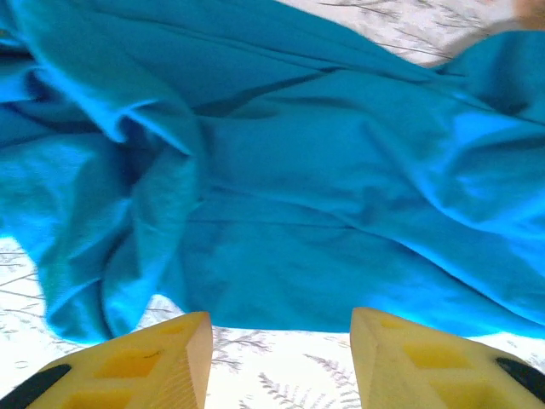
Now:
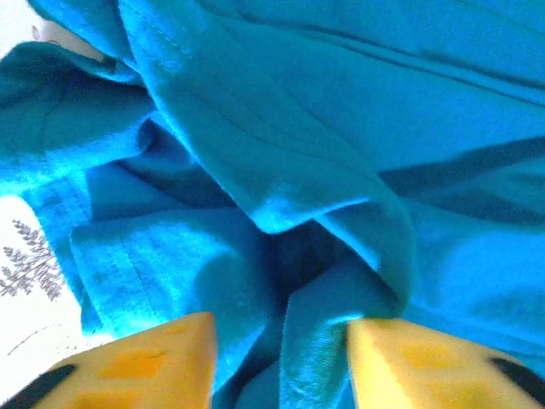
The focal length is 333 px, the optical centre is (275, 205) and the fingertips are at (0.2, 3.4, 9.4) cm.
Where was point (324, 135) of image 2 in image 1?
[134, 66]
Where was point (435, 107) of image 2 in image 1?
[222, 64]
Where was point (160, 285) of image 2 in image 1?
[47, 189]
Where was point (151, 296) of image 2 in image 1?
[40, 198]
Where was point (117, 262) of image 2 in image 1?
[13, 174]
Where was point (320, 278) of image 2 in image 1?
[154, 164]
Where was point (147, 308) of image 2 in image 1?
[38, 208]
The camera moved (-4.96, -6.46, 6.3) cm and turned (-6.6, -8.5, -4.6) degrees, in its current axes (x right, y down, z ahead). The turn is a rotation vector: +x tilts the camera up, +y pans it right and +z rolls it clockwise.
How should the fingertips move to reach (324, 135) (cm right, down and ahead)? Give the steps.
Same point in image 1: (134, 66)
Lens distortion: small
With the camera's turn undone = (134, 66) rotated by (6.6, 8.5, 4.6) degrees = (196, 17)
Shift in x = 196 - 324 = -128 px
Pixels from centre = 196 - 275 = -79 px
Depth = (focal length · move right - pixels from centre · move ahead) / shift = (333 · (-4.96) - (-79) · 6.3) / (-128) = (-1651.68 - (-497.7)) / (-128) = -1153.98 / (-128) = 9.0 cm
Right of the camera = (x - centre x) · depth / focal length = (324 - 275) · 9.0 / 333 = 1.3 cm
Down from the camera = (y - centre y) · depth / focal length = (135 - 205) · 9.0 / 333 = -1.9 cm
Offset = (right, down, depth) - fingertips = (1.3, -1.9, 9.0) - (0.2, 3.4, 9.4) = (1.1, -5.3, -0.4) cm
Is that point where the fingertips would close? no
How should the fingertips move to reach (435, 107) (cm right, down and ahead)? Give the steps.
Same point in image 1: (222, 64)
Lens distortion: small
With the camera's turn undone = (222, 64) rotated by (6.6, 8.5, 4.6) degrees = (284, 16)
Shift in x = 284 - 435 = -151 px
Pixels from centre = 284 - 275 = 9 px
Depth = (focal length · move right - pixels from centre · move ahead) / shift = (333 · (-4.96) - 9 · 6.3) / (-151) = (-1651.68 - 56.7) / (-151) = -1708.38 / (-151) = 11.3 cm
Right of the camera = (x - centre x) · depth / focal length = (435 - 275) · 11.3 / 333 = 5.4 cm
Down from the camera = (y - centre y) · depth / focal length = (107 - 205) · 11.3 / 333 = -3.3 cm
Offset = (right, down, depth) - fingertips = (5.4, -3.3, 11.3) - (0.2, 3.4, 9.4) = (5.2, -6.7, 1.9) cm
Is that point where the fingertips would close? no
